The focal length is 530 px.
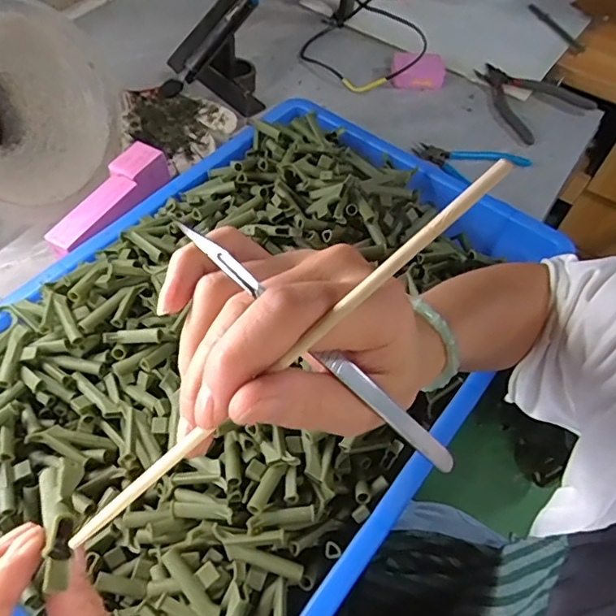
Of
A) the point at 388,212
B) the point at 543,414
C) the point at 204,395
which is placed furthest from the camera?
the point at 388,212

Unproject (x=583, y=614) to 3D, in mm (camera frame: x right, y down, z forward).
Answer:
(140, 156, 267)

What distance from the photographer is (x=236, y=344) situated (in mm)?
161

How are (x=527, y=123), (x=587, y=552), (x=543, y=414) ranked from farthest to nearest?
(x=527, y=123), (x=543, y=414), (x=587, y=552)

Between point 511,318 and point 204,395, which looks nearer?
point 204,395

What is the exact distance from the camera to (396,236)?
528mm

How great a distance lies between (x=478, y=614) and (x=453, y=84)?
0.727 meters

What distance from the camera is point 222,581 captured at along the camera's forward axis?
0.345 metres

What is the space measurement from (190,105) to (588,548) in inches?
27.48

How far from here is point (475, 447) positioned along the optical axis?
4.072 ft

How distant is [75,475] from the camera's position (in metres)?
0.209

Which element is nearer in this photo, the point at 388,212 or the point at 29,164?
the point at 388,212

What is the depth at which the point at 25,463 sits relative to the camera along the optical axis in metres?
0.391

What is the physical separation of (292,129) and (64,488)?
48.3cm

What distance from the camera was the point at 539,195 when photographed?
0.701 meters

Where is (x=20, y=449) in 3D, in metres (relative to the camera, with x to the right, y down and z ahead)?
(-0.219, 0.108, 0.400)

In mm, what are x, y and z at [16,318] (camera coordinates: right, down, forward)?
(-247, 9, 445)

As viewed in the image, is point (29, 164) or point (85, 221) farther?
point (29, 164)

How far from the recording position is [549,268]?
0.394 meters

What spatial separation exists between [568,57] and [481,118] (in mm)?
221

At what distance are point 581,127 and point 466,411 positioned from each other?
1.830 feet

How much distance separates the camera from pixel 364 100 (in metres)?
0.780

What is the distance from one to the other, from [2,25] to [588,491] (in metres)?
0.669
